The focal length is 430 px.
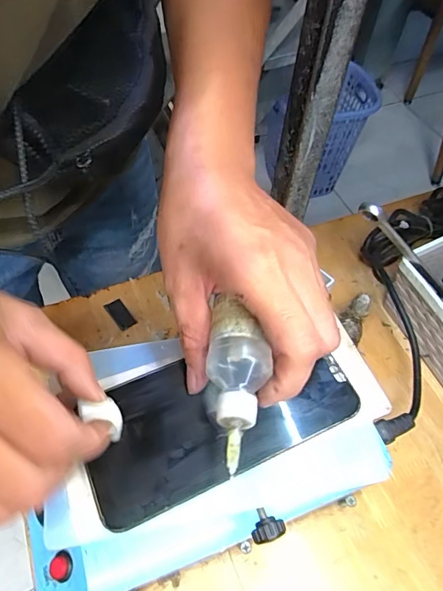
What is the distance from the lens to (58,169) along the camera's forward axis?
0.300m

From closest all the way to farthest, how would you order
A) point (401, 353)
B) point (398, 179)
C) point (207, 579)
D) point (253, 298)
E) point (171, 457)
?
point (253, 298) < point (171, 457) < point (207, 579) < point (401, 353) < point (398, 179)

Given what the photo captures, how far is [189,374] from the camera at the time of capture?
0.808 ft

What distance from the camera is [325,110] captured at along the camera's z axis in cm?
34.4

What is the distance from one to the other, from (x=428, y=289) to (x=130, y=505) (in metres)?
0.301

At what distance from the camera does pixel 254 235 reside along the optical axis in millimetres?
221

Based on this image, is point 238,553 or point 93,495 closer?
point 93,495

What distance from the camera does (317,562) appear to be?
328 mm

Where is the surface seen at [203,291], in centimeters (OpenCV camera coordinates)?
(-1.0, -0.2, 23.9)

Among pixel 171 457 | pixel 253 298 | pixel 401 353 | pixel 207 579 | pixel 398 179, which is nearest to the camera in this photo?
pixel 253 298

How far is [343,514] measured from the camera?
0.343 m

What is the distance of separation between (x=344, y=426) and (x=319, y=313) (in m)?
0.080

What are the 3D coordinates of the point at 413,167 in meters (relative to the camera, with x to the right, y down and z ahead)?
(0.746, -0.495, 1.663)

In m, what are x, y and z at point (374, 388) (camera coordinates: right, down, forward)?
(0.094, 0.057, 0.263)

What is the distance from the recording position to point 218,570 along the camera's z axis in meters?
0.322

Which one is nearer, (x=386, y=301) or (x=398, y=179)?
(x=386, y=301)

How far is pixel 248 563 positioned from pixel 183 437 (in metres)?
0.156

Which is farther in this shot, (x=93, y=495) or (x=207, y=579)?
(x=207, y=579)

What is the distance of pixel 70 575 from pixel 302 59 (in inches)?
15.16

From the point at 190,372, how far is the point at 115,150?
18.9cm

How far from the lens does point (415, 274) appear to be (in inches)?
15.36

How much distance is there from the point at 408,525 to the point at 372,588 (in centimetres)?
5.5

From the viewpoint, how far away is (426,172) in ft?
5.315
